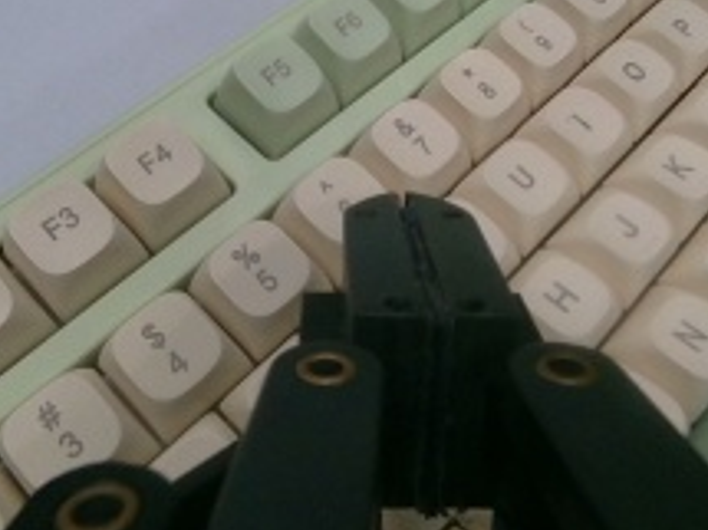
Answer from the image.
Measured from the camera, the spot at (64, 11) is 191 millimeters away.
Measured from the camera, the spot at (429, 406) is 79 millimeters away.
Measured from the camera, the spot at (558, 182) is 131 millimeters away.
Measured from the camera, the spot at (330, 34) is 137 millimeters away.
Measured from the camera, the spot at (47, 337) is 116 millimeters away.
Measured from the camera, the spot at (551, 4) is 152 millimeters away.
